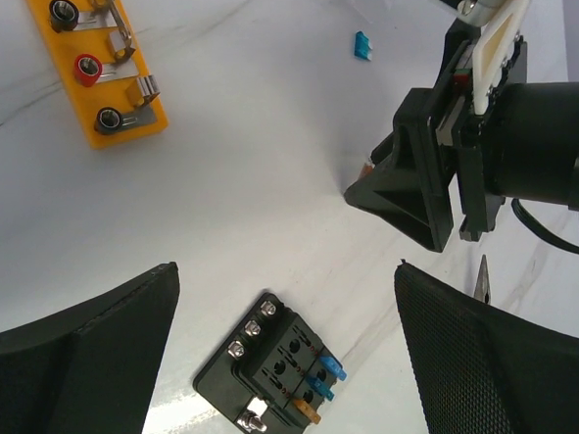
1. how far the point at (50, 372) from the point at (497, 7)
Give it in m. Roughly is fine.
0.18 meters.
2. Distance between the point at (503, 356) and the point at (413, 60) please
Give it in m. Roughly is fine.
0.32 meters.
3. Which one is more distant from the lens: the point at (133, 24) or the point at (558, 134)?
The point at (133, 24).
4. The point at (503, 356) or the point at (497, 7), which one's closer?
The point at (503, 356).
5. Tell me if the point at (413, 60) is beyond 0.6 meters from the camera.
No.
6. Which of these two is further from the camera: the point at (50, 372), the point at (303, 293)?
The point at (303, 293).
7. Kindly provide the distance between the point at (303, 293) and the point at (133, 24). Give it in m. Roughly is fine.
0.18 meters.
